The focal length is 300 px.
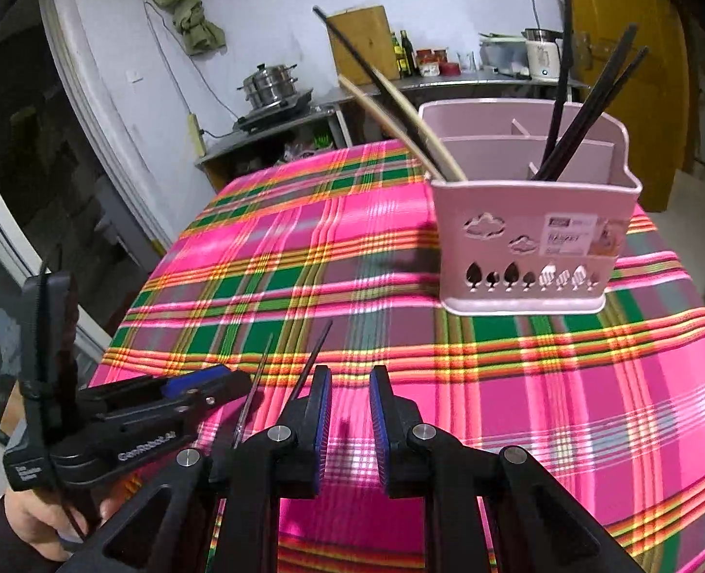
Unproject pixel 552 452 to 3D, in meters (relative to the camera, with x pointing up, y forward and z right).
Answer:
(-0.099, 0.131, 0.123)

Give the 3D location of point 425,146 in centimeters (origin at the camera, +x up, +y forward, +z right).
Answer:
(8.6, 16.6, 4.5)

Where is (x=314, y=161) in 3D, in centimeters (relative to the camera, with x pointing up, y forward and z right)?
(26.5, 58.7, -7.9)

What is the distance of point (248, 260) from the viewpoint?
366 millimetres

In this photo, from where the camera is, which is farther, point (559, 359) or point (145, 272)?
point (145, 272)

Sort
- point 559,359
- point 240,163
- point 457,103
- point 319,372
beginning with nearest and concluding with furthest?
point 319,372, point 559,359, point 457,103, point 240,163

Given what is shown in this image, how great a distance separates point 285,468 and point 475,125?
252 mm

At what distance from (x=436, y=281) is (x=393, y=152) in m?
0.340

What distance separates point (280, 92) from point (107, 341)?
1.314 meters

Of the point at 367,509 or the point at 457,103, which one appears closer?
the point at 367,509

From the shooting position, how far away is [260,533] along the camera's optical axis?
0.140ft

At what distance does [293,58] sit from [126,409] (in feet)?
5.821

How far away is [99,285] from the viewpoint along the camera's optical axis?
219.9 cm

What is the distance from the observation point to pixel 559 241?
0.515ft

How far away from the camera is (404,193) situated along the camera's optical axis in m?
0.376

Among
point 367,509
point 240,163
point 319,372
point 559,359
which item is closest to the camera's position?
point 319,372

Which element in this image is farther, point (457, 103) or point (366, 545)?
point (457, 103)

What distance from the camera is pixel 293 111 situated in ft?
3.692

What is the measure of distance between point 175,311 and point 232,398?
0.225 meters

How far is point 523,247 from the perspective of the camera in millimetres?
171

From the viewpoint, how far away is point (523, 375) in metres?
0.173

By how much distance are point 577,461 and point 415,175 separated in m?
0.393

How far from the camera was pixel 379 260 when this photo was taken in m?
0.294
